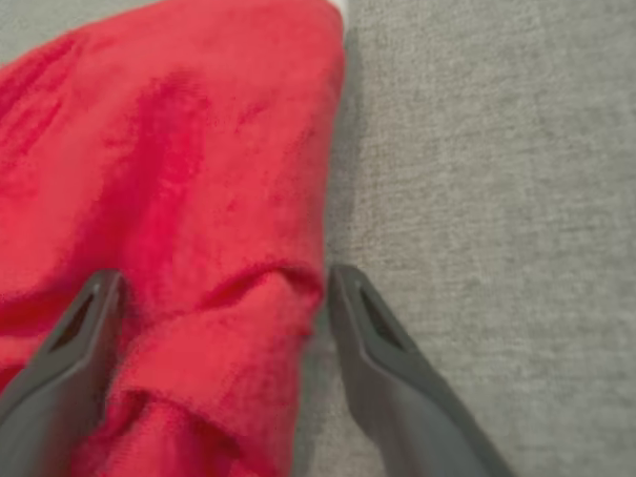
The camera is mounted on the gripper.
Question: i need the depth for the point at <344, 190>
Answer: 11.7 cm

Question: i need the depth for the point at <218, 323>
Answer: 8.3 cm

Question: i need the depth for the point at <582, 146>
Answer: 10.9 cm

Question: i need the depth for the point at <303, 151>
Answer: 9.8 cm

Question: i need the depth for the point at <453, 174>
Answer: 11.2 cm

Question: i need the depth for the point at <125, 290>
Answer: 9.9 cm

